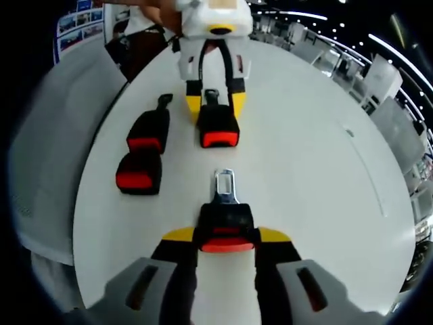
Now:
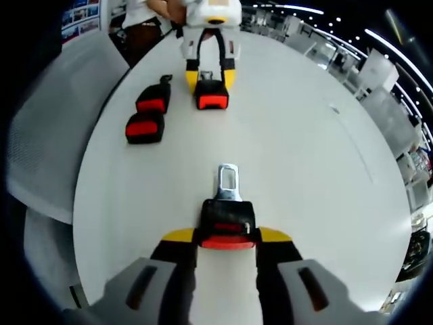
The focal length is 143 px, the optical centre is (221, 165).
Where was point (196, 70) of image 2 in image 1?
[198, 94]
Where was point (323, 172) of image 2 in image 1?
[338, 217]
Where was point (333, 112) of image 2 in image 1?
[346, 133]
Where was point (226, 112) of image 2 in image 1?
[236, 149]
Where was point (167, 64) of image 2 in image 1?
[167, 79]
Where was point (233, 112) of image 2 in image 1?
[244, 150]
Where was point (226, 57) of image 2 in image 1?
[234, 76]
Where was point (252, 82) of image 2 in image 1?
[264, 105]
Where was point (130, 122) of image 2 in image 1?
[120, 170]
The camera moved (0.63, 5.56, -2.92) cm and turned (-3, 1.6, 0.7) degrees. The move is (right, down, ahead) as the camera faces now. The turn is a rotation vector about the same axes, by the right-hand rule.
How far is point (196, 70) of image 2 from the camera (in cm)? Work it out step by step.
In image 1: (198, 94)
Lens distortion: too large to triangulate
Estimated depth ~ 19.4 cm
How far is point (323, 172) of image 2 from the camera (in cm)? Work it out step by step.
In image 1: (338, 217)
Lens distortion: too large to triangulate
Estimated depth ~ 18.7 cm
